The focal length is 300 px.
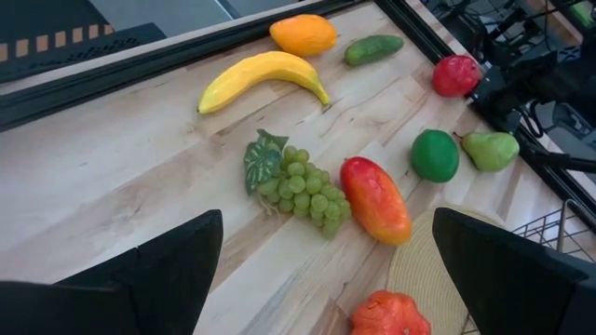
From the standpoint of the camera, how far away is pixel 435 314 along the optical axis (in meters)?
0.37

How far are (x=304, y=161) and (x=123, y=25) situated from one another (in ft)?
4.76

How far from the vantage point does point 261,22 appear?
1.481 feet

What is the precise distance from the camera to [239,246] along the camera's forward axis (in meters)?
0.31

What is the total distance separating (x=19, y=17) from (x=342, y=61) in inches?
54.71

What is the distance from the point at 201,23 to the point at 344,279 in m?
1.61

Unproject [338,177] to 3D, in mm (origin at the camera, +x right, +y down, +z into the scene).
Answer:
(51, 8, 405)

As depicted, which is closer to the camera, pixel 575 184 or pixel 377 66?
pixel 377 66

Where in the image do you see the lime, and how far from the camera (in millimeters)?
(435, 154), 443 millimeters

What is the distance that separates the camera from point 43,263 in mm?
235

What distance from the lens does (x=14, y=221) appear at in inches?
9.39

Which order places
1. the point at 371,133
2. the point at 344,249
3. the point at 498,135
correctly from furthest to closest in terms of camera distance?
the point at 498,135 → the point at 371,133 → the point at 344,249

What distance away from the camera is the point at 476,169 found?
560mm

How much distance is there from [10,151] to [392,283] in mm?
408

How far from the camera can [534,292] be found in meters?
0.07

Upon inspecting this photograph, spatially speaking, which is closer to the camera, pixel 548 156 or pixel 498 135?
pixel 498 135

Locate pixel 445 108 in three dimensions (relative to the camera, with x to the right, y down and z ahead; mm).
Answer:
(294, -127, 610)

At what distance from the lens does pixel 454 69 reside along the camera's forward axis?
0.58 metres
